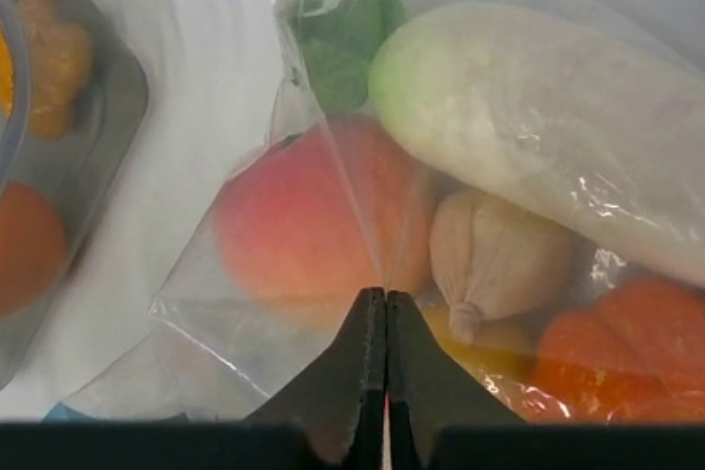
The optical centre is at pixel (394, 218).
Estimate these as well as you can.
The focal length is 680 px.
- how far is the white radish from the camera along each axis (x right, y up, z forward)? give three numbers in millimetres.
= (54, 21, 180)
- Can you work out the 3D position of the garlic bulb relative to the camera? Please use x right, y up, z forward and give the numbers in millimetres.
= (30, -10, 191)
